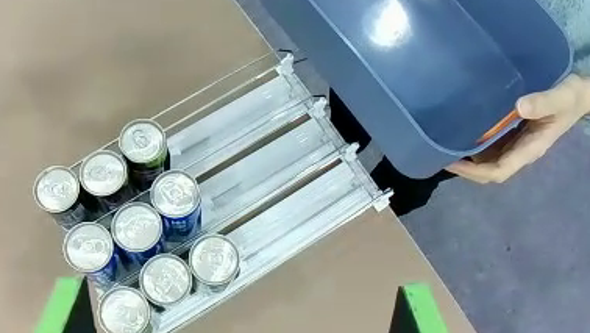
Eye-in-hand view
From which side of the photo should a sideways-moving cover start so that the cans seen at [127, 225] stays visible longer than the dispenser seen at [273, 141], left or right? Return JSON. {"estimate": "right"}
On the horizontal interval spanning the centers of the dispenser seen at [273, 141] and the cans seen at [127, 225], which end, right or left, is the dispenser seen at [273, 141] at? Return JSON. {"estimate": "right"}
